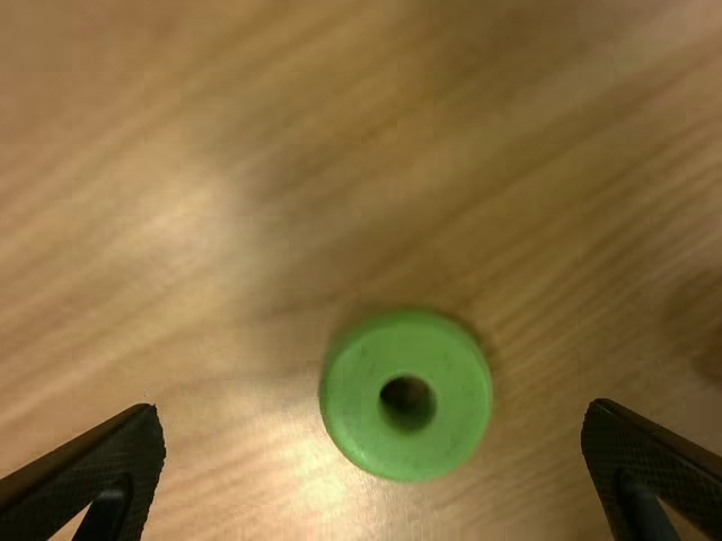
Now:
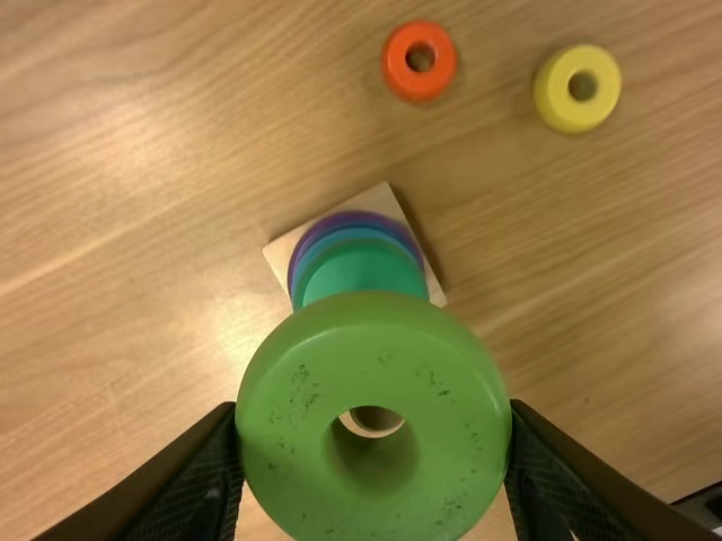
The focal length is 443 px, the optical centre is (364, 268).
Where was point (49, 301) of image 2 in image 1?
out of view
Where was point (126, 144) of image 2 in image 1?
[270, 483]
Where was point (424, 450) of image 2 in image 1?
moved
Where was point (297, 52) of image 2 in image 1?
[579, 321]
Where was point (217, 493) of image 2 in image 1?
on the gripper
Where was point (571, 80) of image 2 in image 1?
out of view
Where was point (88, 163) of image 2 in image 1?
[204, 514]
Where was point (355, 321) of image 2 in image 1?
moved
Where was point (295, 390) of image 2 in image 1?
moved
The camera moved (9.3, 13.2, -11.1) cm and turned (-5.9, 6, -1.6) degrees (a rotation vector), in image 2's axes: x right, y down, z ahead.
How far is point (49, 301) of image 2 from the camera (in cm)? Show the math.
Same point in image 1: out of view, so can't triangulate
Estimated depth ≈ 27.8 cm
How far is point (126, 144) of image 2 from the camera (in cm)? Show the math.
Same point in image 1: (270, 483)
Lens distortion: small
With the camera's turn undone = (270, 483) rotated by (5.9, -6, 1.6) degrees = (220, 431)
Shift in y = 431 − 144 = 287 px
Pixels from centre = 431 − 268 = 163 px
Depth = (focal length × move down − pixels from centre × move ahead) / shift = (443 × 13.2 − 163 × (-11.1)) / 287 = (5847.6 − (-1809.3)) / 287 = 7656.9 / 287 = 26.7 cm
